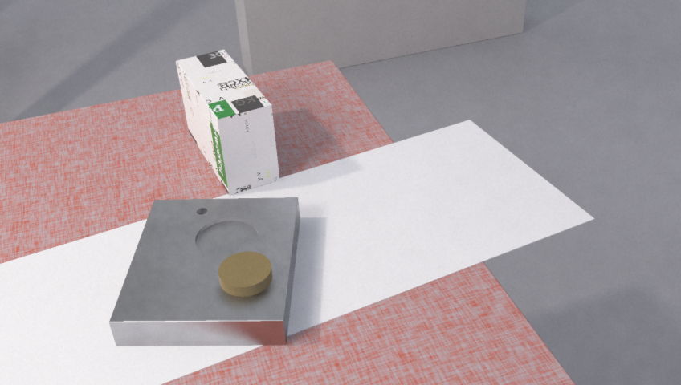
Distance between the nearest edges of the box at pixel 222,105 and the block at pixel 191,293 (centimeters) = 4.1
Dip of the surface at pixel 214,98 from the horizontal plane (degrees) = 0
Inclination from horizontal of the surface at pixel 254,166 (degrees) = 90
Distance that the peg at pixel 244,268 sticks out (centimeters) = 1.0
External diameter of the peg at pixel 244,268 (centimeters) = 4.3
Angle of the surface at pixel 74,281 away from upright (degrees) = 90
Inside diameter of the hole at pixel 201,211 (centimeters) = 1.0
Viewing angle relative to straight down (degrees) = 54
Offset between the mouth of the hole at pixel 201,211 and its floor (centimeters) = 0.5
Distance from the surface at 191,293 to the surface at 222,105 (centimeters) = 20.3
